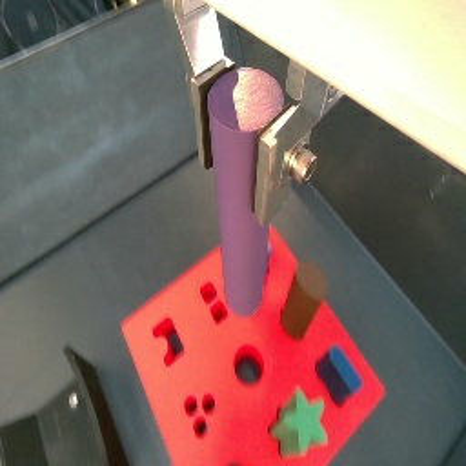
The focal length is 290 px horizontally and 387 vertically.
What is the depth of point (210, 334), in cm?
35.4
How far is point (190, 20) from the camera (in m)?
0.113
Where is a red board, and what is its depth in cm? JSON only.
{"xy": [204, 415], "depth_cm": 31.7}
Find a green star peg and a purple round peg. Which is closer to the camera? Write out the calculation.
Green star peg: at (299, 428), depth ≈ 22.2 cm
Purple round peg: at (243, 101), depth ≈ 11.6 cm
Depths: 11.6 < 22.2
Closer to the camera: purple round peg
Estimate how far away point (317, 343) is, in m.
0.348
